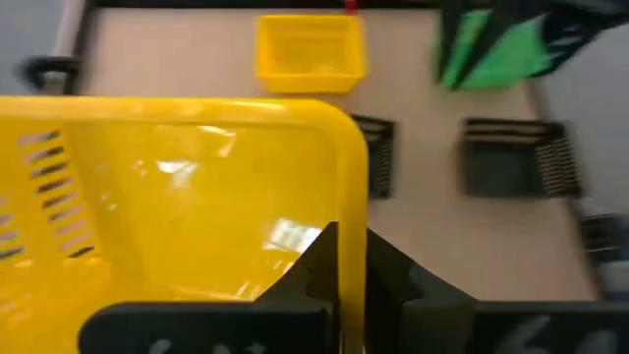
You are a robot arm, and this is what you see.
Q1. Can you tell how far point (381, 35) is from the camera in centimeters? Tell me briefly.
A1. 55.6 centimetres or so.

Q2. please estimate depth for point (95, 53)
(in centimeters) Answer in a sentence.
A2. It's roughly 51.3 centimetres from the lens.

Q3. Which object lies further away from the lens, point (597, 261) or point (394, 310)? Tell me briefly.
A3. Looks like point (597, 261).

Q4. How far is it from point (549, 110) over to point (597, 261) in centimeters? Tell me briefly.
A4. roughly 24.6 centimetres

